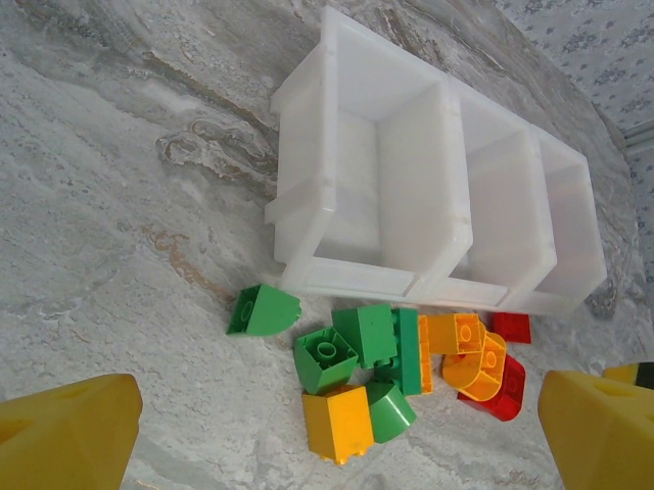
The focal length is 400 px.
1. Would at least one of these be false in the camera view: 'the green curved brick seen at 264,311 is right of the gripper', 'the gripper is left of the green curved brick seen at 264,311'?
yes
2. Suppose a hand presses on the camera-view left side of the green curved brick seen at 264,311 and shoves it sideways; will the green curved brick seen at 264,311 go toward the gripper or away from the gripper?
toward the gripper
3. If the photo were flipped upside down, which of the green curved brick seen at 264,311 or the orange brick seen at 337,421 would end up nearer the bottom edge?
the green curved brick
